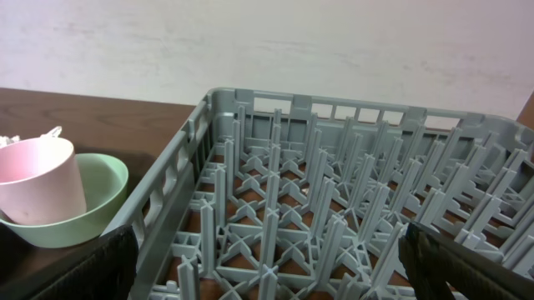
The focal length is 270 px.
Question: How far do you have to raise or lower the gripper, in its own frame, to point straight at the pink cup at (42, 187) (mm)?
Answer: 58 mm down

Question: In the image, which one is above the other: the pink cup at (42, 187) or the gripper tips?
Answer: The pink cup at (42, 187)

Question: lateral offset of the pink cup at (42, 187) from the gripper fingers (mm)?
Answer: 197 mm left

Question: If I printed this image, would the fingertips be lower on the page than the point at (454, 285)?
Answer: No

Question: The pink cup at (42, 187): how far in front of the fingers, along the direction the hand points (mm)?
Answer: Approximately 127 mm

